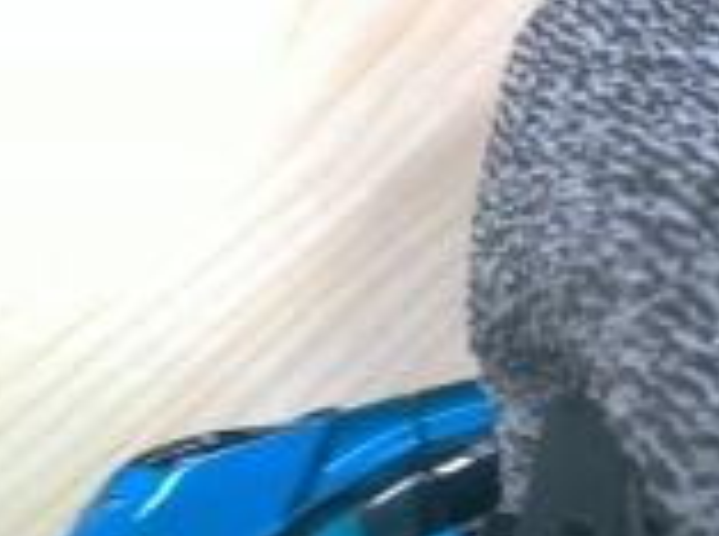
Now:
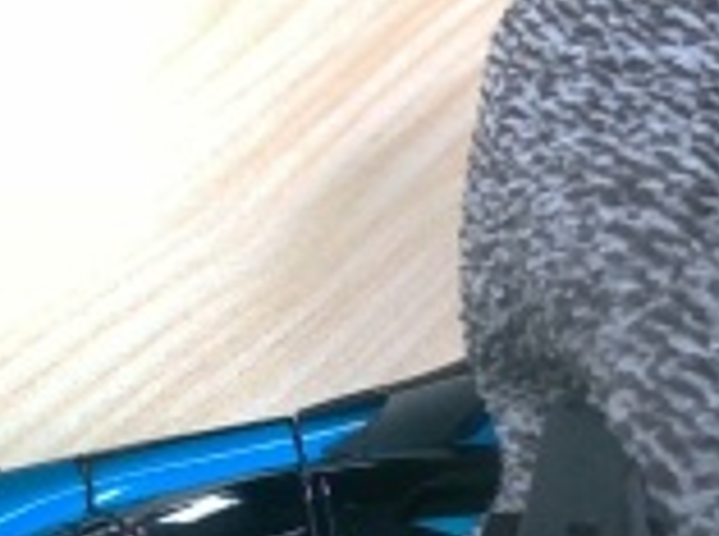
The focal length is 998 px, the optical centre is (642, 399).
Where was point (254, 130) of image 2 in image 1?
[482, 96]
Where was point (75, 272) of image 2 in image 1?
[346, 235]
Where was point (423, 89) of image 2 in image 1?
hidden
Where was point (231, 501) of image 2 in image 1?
hidden
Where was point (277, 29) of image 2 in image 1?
out of view
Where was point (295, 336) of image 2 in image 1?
hidden
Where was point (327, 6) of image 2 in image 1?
out of view
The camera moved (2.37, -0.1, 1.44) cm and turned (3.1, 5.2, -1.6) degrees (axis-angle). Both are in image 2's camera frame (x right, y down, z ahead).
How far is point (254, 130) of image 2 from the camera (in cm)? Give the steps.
Match in image 1: (482, 96)
Lens distortion: small
Corrected for the turn = (482, 96) rotated by (-3.1, -5.2, 1.6) degrees = (398, 144)
Parallax in x = 398 - 254 = 144 px
Pixels from centre = 398 - 642 = -244 px
Depth = (focal length * move right - pixels from centre * move ahead) / parallax = (998 * 2.37 - (-244) * 1.44) / 144 = (2365.26 - (-351.36)) / 144 = 2716.62 / 144 = 18.9 cm
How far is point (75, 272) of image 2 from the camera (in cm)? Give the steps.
Match in image 1: (346, 235)
Lens distortion: small
Corrected for the turn = (346, 235) rotated by (-3.1, -5.2, 1.6) degrees = (251, 276)
Parallax in x = 251 - 75 = 176 px
Pixels from centre = 251 - 642 = -391 px
Depth = (focal length * move right - pixels from centre * move ahead) / parallax = (998 * 2.37 - (-391) * 1.44) / 176 = (2365.26 - (-563.04)) / 176 = 2928.3 / 176 = 16.6 cm
